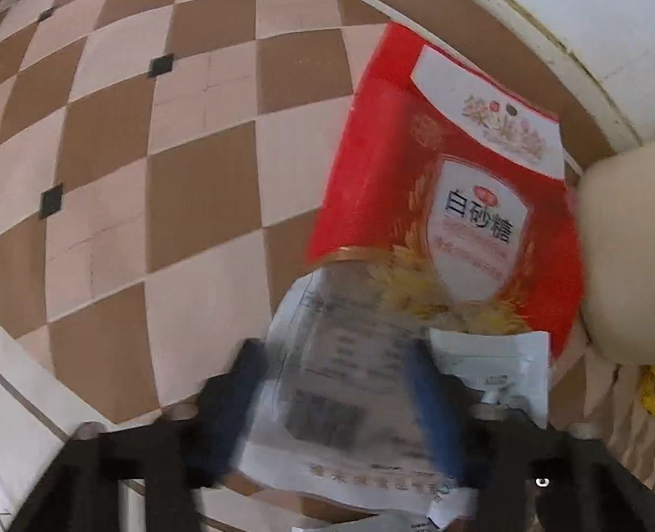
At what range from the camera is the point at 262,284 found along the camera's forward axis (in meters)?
0.12

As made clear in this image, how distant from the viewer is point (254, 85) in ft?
0.44

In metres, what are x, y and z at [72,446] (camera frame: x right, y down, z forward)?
(-0.065, 0.047, 0.058)

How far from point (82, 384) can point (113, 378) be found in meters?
0.01

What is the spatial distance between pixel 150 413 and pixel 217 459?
0.06 metres

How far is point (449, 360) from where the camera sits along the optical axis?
4.66 inches

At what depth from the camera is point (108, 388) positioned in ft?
0.33

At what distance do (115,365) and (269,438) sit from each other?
64 millimetres

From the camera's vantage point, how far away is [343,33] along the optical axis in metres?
0.15

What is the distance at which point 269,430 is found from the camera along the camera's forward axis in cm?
11.4

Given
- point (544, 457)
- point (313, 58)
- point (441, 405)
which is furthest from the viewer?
point (313, 58)

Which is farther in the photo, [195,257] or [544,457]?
[195,257]

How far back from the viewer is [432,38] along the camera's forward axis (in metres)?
0.17

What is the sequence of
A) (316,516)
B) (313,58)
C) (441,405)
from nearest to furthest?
1. (441,405)
2. (316,516)
3. (313,58)

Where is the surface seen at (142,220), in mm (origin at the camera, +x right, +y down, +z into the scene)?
(-71, -17, 115)

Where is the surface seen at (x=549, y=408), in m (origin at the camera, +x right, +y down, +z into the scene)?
(0.130, 0.085, 0.153)

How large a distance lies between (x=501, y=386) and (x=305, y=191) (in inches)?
4.56

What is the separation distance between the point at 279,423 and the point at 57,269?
0.353ft

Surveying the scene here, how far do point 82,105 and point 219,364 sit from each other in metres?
0.13

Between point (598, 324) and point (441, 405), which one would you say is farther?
point (598, 324)

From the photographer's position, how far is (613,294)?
5.41 inches

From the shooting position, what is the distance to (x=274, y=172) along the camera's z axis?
0.13m

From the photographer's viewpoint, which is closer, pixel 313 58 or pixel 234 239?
pixel 234 239
